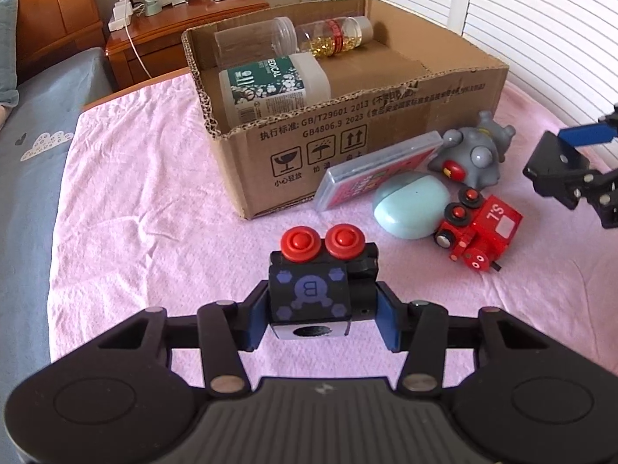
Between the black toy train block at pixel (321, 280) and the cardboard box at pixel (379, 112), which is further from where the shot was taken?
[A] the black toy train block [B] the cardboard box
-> B
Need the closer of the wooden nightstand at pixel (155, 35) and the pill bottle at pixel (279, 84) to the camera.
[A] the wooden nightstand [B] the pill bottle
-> B
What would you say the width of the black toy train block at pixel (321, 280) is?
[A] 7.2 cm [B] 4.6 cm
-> B
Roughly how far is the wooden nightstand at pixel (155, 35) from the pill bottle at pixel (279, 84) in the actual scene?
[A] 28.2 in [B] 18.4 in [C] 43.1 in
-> A
